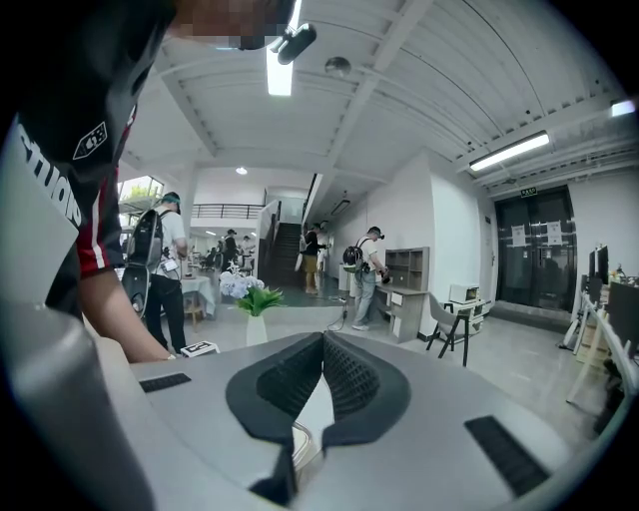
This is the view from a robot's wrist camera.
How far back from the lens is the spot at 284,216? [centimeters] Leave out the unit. 487.9
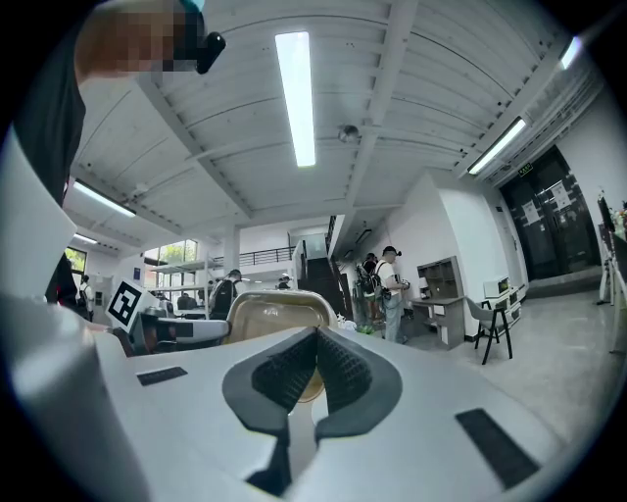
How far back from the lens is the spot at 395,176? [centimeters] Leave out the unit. 247.2
